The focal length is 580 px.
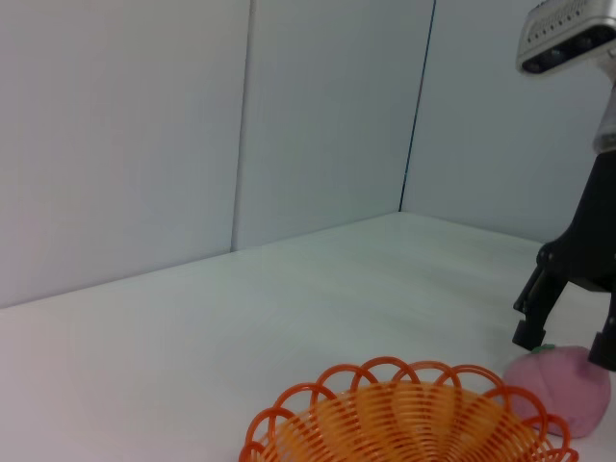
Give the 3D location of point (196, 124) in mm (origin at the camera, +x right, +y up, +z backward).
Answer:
(-94, 98, -529)

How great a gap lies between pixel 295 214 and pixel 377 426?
1.313 ft

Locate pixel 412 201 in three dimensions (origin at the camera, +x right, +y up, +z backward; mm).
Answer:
(164, 48, -866)

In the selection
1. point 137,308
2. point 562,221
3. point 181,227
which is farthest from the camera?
point 562,221

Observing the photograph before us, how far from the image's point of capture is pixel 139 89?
0.474m

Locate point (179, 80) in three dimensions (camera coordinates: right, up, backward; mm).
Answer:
(-104, 131, -501)

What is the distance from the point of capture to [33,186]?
1.421 ft

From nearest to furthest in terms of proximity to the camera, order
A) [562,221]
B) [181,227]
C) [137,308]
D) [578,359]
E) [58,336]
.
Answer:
[578,359], [58,336], [137,308], [181,227], [562,221]

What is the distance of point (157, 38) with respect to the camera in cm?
47.3

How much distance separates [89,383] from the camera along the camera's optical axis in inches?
13.94

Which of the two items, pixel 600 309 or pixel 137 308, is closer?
pixel 137 308

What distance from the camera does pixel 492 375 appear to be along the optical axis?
0.319 meters

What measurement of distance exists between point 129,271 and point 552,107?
54.5cm

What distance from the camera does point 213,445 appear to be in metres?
0.310

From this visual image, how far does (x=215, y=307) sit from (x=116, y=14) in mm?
236

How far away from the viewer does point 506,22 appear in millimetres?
744

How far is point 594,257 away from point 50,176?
0.372 m

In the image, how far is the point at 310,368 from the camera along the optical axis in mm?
397

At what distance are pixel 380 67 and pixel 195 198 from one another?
31.0 cm

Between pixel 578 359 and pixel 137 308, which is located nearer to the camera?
pixel 578 359

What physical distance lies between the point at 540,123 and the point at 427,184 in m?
0.170

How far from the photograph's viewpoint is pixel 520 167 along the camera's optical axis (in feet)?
2.533

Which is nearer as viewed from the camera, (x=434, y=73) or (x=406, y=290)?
(x=406, y=290)
